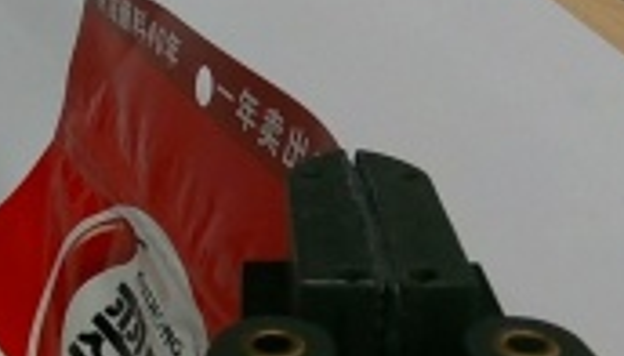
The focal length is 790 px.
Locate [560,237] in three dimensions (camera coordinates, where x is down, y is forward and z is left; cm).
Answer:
(2.4, 31.6, -9.8)

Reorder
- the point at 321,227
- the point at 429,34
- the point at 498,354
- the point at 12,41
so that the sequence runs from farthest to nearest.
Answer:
the point at 429,34 > the point at 12,41 > the point at 321,227 > the point at 498,354

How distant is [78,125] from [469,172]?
6.84 inches

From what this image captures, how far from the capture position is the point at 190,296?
175 mm

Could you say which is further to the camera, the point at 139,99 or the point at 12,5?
the point at 12,5

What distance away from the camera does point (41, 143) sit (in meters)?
0.279

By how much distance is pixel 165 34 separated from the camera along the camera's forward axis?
18.6cm

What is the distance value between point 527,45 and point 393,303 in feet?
1.123

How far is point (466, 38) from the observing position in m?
0.389

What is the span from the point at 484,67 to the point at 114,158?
0.744 feet

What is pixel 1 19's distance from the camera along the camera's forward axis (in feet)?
1.032

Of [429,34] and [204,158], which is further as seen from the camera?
[429,34]

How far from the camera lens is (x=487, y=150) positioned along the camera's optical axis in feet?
1.110

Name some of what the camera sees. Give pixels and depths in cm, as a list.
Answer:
- red bag [114,277]: 19.4 cm

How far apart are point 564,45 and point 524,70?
0.125ft

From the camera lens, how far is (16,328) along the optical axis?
228 millimetres

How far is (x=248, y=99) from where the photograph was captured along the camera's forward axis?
16.5cm

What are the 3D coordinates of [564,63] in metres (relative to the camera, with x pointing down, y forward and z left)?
(-0.057, 0.396, -0.125)
